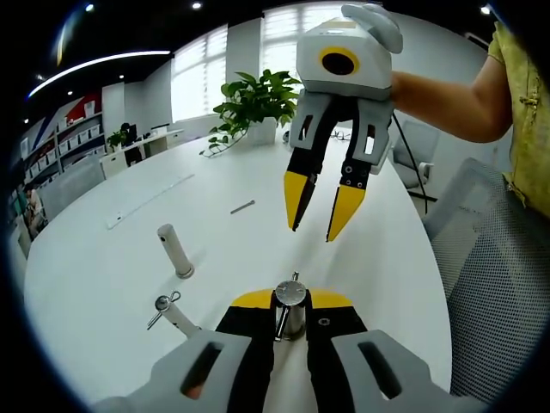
is the surface at x=308, y=60 further away than 8 inches from cam
Answer:
No.
Using depth, how far is the surface at x=308, y=60 from the surface at x=326, y=272? Round it.
Answer:
8 inches.
Could you estimate how far the surface at x=201, y=119 is from the camera? Round it.
Answer:
108 inches.
Along the viewing direction, how far away is the surface at x=400, y=172? Round it.
Answer:
52 inches.
Please report the distance between the lens and the surface at x=212, y=104. Round it.
Answer:
102 inches.
I need to know: is the surface at x=326, y=272 over 20 inches from the camera?
Answer:
No.
